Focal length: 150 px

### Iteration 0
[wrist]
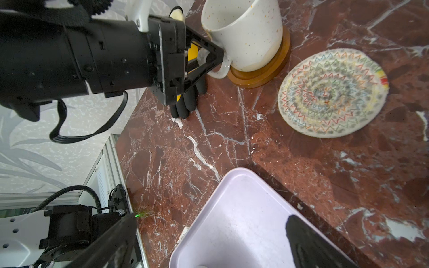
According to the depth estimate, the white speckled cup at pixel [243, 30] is 17 centimeters from the camera.

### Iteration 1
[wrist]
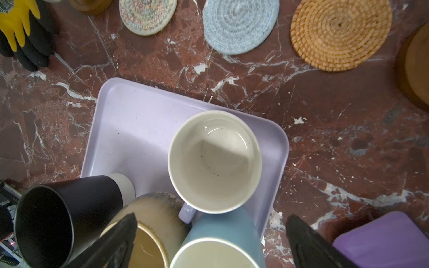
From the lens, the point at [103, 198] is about 19 centimeters away.

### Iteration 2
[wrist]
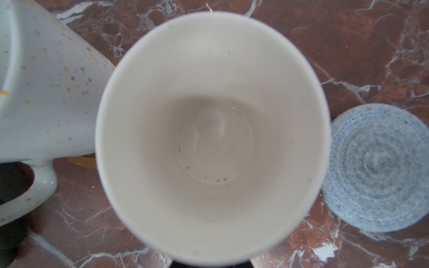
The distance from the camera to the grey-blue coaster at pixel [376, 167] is 14 centimeters.
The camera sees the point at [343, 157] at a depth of 14 centimeters.
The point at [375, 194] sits 14 centimeters from the camera.
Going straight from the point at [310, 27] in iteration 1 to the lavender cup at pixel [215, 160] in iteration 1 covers 21 centimeters.

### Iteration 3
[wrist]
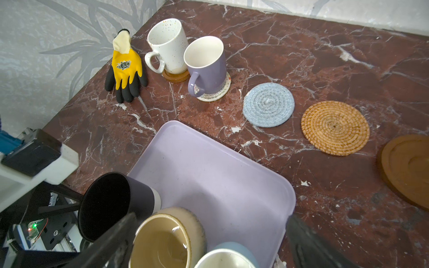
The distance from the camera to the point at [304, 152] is 28 centimeters.
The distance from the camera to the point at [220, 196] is 28 centimeters.
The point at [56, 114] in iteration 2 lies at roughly 8 centimeters from the camera.
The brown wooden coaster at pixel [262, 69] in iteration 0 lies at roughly 24 centimeters from the camera.
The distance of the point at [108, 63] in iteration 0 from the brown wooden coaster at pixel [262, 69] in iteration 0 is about 20 centimeters.
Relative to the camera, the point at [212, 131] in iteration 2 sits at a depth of 14 centimeters.
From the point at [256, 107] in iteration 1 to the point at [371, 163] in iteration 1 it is 15 centimeters.
